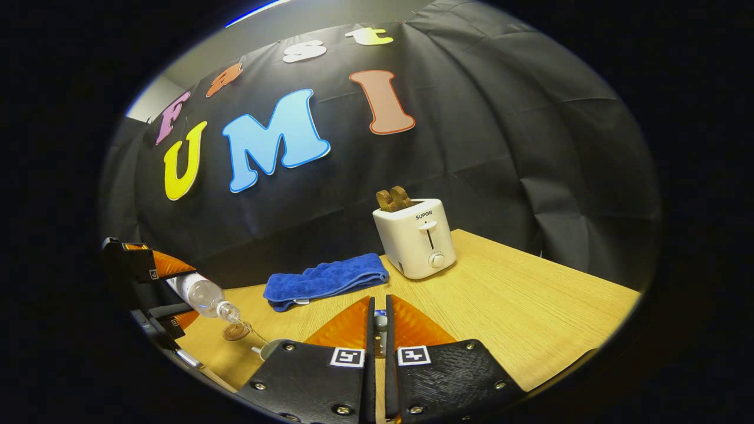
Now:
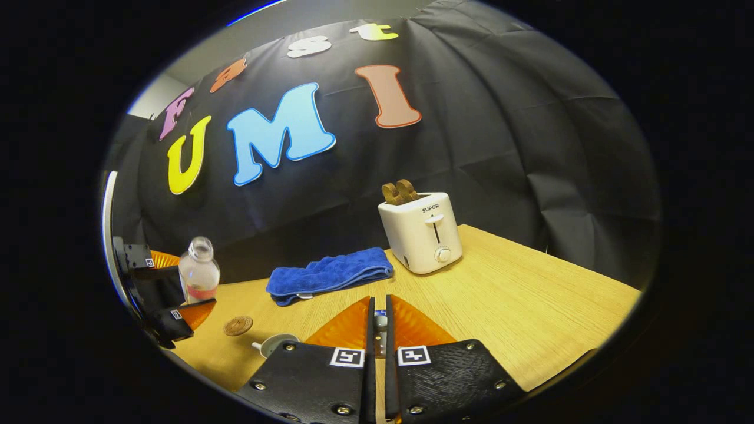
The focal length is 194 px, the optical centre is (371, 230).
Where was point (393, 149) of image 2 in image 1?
[387, 156]
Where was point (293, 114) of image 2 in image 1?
[288, 121]
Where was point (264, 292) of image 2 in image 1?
[261, 298]
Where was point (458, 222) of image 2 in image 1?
[452, 228]
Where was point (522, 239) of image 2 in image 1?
[516, 243]
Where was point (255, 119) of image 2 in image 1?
[251, 126]
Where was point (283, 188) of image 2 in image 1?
[279, 195]
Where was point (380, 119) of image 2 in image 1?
[374, 126]
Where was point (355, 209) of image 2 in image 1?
[350, 215]
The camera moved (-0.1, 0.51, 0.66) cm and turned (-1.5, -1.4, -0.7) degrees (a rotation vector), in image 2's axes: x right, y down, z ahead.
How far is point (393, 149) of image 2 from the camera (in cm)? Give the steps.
Match in image 1: (387, 156)
Lens distortion: too large to triangulate
Estimated depth ≈ 54.8 cm
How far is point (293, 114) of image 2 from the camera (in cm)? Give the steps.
Match in image 1: (288, 121)
Lens distortion: too large to triangulate
Estimated depth ≈ 47.2 cm
